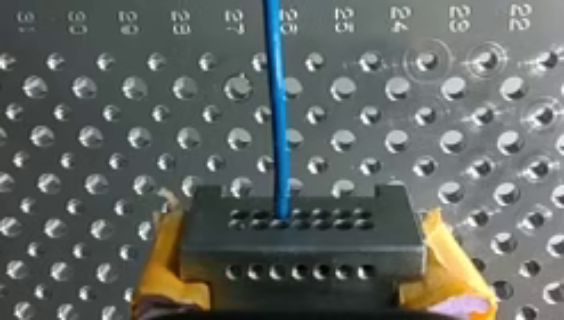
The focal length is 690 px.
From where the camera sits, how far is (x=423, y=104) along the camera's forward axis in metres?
0.248

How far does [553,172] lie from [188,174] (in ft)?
0.451

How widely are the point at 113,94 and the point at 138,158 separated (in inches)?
1.06

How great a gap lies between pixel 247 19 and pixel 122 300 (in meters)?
0.133

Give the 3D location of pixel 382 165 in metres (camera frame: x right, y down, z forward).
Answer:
(0.038, 0.002, 0.258)

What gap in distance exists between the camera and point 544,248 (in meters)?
0.260

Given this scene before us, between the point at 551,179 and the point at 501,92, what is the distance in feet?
0.125

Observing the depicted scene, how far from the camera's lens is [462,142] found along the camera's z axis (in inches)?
9.89

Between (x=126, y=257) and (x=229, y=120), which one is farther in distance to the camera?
(x=126, y=257)

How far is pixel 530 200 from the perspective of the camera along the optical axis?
10.02 inches

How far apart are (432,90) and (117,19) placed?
0.390ft

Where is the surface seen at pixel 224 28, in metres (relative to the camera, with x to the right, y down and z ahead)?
(-0.021, -0.048, 0.250)

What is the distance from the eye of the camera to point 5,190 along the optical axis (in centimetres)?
28.6

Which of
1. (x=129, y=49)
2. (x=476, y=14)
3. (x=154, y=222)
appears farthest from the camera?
(x=154, y=222)

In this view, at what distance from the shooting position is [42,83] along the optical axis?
10.56 inches

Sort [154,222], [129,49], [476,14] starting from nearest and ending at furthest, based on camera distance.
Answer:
[476,14], [129,49], [154,222]

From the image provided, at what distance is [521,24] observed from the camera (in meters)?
0.234

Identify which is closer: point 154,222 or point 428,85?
point 428,85

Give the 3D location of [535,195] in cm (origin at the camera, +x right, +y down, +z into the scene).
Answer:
(9.3, 1.3, 25.4)

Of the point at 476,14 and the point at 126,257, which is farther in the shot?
the point at 126,257

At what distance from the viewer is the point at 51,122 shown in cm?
27.3

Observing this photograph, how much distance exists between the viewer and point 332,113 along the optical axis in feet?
0.835
